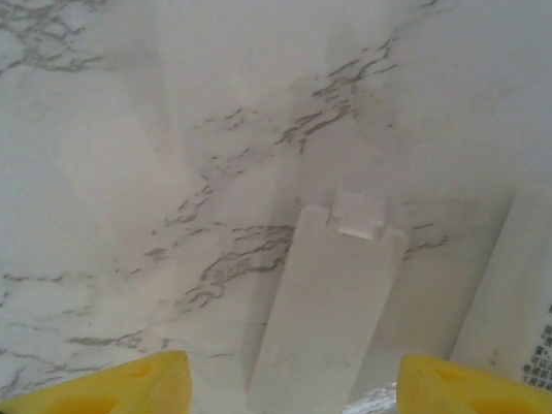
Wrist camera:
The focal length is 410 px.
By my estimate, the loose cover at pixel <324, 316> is 10 cm from the camera.
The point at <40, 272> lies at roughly 11 cm from the camera.
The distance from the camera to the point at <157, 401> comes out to 7 cm.
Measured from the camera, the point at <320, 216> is 9 cm away.
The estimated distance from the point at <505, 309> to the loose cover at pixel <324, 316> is 4 cm.
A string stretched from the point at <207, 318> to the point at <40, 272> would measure 5 cm.
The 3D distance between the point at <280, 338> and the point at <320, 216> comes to 3 cm.
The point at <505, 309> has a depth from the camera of 9 cm.
